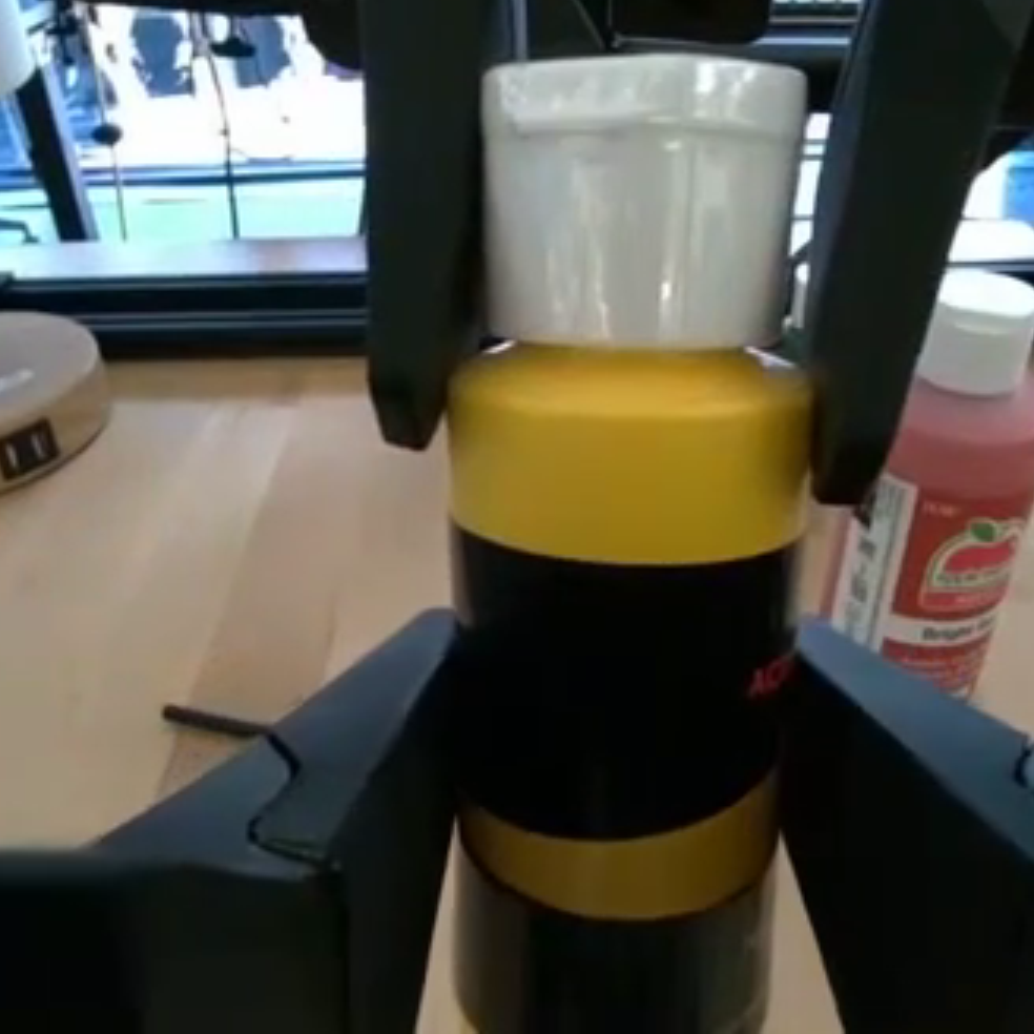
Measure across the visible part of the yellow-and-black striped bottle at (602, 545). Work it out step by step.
Actual span ≈ 2.9 cm
Endpoints: (455, 545), (795, 545)
Apparent span = 795 − 455 = 340 px
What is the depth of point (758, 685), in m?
0.087
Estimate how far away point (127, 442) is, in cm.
50.8
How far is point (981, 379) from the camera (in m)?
0.255
